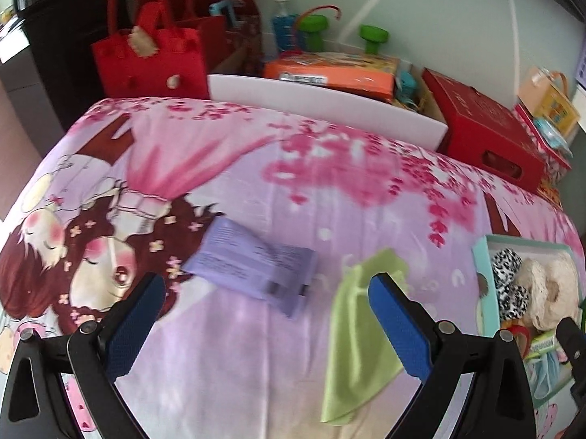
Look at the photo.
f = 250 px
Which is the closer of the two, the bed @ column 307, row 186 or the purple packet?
The purple packet
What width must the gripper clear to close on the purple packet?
4.9 cm
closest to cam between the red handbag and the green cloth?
The green cloth
